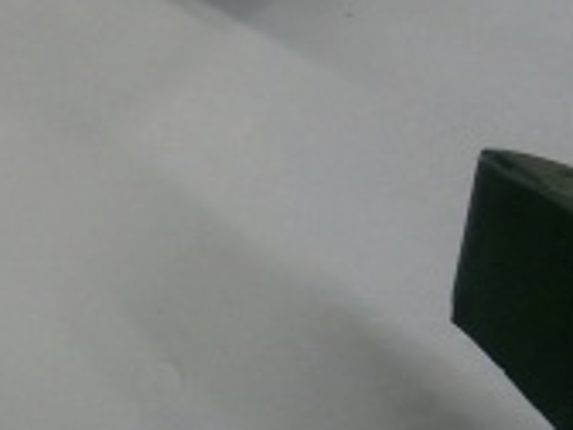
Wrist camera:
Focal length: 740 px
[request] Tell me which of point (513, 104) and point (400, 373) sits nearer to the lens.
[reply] Point (400, 373)
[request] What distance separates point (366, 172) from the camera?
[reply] Approx. 0.154m
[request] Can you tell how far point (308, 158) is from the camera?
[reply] Approx. 0.157m
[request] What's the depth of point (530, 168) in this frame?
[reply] Approx. 0.096m
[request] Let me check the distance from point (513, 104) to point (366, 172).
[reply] Approx. 0.031m
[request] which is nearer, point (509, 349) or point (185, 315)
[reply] Point (509, 349)
